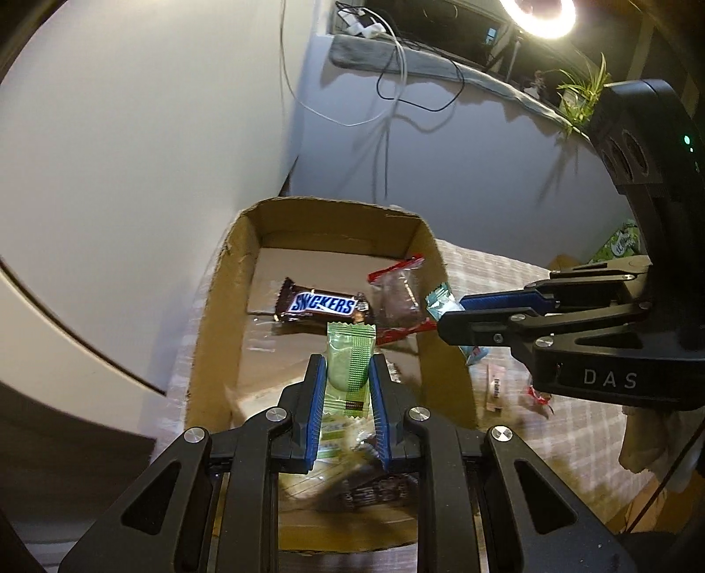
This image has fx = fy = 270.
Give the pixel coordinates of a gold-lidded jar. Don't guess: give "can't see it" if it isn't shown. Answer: can't see it
Camera-to-spot at (244, 129) range? Give it in cm. A rough figure will do. Use a full sentence. Answer: Relative to the camera, the spot at (244, 129) sits at a depth of 26 cm.
Is the light green candy packet located at (350, 364) further back in the scene than the spot at (439, 116)? True or false? Don't guess: give "can't see it" if it isn't shown. Answer: false
Locate a pink packet with one point. Don't guess: give "can't see it" if it isn't shown. Answer: (496, 384)
Where in the image can you see the open cardboard box? Don't guess: give "can't see it" if it isn't shown. Answer: (212, 309)
